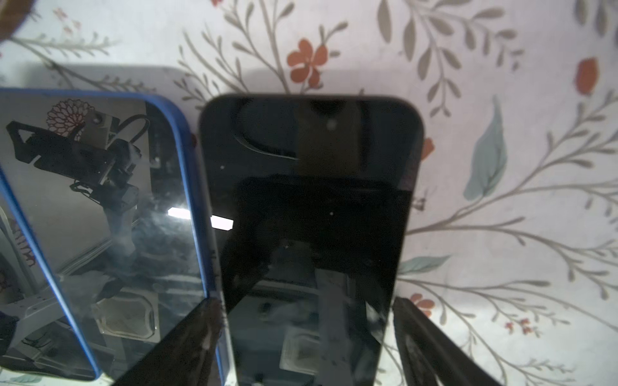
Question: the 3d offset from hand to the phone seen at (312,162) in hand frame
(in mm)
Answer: 3mm right, 62mm up and 5mm forward.

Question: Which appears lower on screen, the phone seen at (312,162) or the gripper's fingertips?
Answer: The gripper's fingertips.

